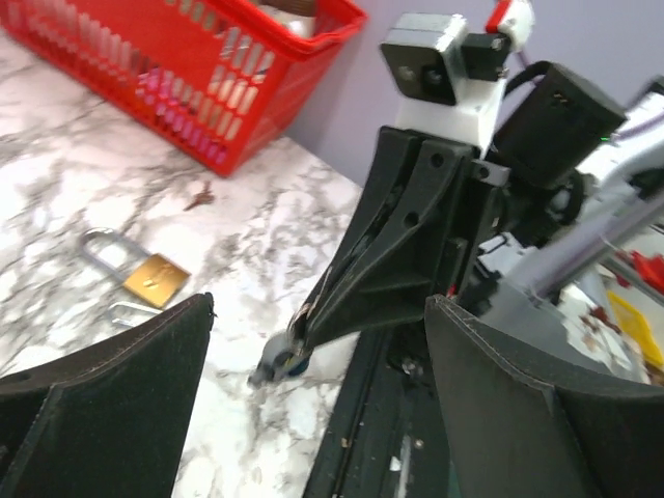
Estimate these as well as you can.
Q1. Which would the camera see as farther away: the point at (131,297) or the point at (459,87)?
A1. point at (131,297)

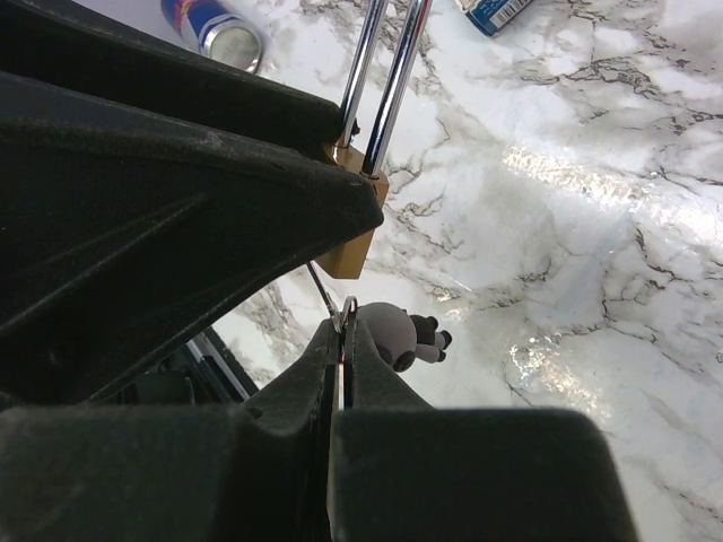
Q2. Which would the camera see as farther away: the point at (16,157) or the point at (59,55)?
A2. point at (59,55)

